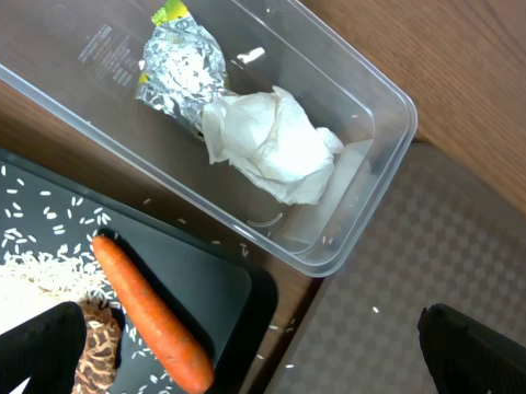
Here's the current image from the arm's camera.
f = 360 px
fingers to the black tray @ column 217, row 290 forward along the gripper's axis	0.154 meters
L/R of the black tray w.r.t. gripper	left
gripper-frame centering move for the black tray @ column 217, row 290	0.030 meters left, then 0.123 meters down
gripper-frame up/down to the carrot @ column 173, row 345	0.134 meters down
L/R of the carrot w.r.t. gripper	left
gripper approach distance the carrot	0.110 meters
